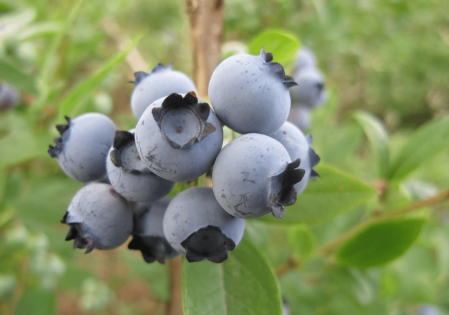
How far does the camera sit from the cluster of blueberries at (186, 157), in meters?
0.080 m
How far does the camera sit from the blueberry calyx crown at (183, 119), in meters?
0.080 m
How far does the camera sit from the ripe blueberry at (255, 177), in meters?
0.079 m
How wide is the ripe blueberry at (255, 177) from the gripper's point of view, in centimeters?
1.5 cm
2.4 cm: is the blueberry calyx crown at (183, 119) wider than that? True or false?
false
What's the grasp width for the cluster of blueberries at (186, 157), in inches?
1.8 in
